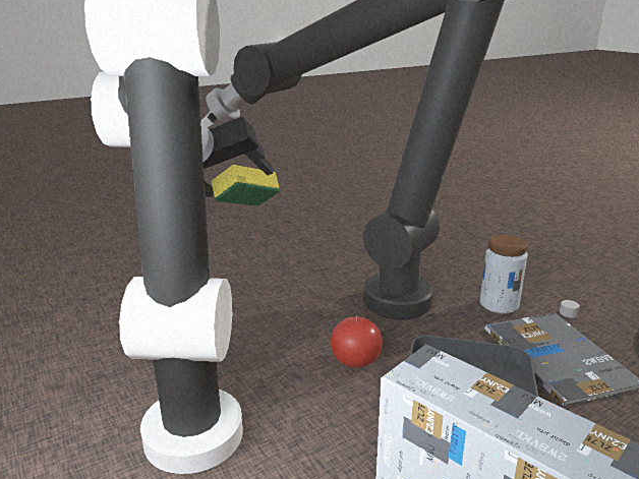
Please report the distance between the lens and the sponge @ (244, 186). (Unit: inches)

37.2

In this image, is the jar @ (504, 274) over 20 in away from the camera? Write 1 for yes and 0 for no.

1

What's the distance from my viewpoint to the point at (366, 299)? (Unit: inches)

39.0

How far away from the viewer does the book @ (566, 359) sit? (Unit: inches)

33.3

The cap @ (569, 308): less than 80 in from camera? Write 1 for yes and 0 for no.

1

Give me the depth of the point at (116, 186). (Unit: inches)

63.7

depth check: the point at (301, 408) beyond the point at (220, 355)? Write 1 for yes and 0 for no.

1

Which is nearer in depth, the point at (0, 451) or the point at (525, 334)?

point at (0, 451)

